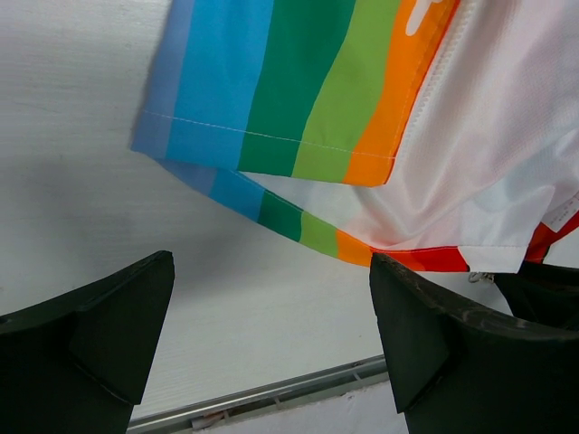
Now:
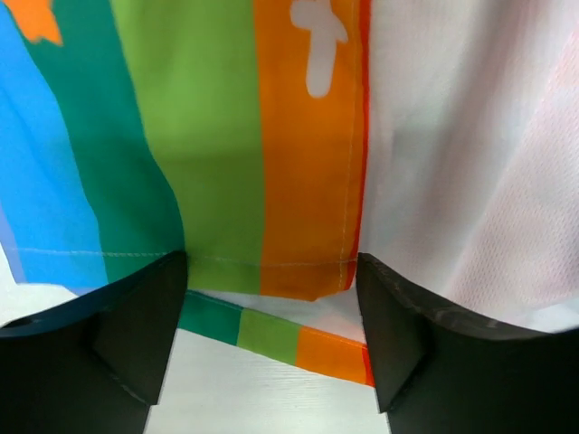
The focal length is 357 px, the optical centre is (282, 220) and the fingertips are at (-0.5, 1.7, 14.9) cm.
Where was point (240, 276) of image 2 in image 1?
[330, 163]
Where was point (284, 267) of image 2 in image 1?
[362, 155]
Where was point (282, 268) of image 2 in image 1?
[361, 157]
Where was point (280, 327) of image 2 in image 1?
[324, 229]
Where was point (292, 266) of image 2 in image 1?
[367, 155]
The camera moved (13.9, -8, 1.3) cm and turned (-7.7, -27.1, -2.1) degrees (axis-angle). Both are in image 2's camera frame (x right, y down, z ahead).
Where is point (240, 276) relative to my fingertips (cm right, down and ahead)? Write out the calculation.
Same point in image 1: (330, 163)
Lens distortion: small
Without the rotation = (330, 163) rotated by (7.7, 27.1, 2.1) degrees = (540, 99)
Parallax in x = 540 - 240 = 300 px
Pixels from centre = 540 - 282 = 258 px
Depth = (focal length * move right - pixels from centre * move ahead) / parallax = (357 * 13.9 - 258 * 1.3) / 300 = (4962.3 - 335.4) / 300 = 4626.9 / 300 = 15.4 cm
Right of the camera = (x - centre x) * depth / focal length = (240 - 282) * 15.4 / 357 = -1.8 cm
Down from the camera = (y - centre y) * depth / focal length = (276 - 220) * 15.4 / 357 = 2.4 cm
From the fingertips = (right, down, depth) - fingertips = (-1.8, 2.4, 15.4) - (-0.5, 1.7, 14.9) = (-1.3, 0.7, 0.5) cm
If I closed now, would that point be between the fingertips? yes
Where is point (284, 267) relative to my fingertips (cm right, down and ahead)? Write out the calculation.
Same point in image 1: (362, 155)
Lens distortion: small
Without the rotation = (362, 155) rotated by (7.7, 27.1, 2.1) degrees = (592, 85)
Parallax in x = 592 - 284 = 308 px
Pixels from centre = 592 - 282 = 310 px
Depth = (focal length * move right - pixels from centre * move ahead) / parallax = (357 * 13.9 - 310 * 1.3) / 308 = (4962.3 - 403) / 308 = 4559.3 / 308 = 14.8 cm
Right of the camera = (x - centre x) * depth / focal length = (284 - 282) * 14.8 / 357 = 0.1 cm
Down from the camera = (y - centre y) * depth / focal length = (267 - 220) * 14.8 / 357 = 1.9 cm
From the fingertips = (right, down, depth) - fingertips = (0.1, 1.9, 14.8) - (-0.5, 1.7, 14.9) = (0.6, 0.2, -0.1) cm
If I closed now, would that point be between the fingertips? yes
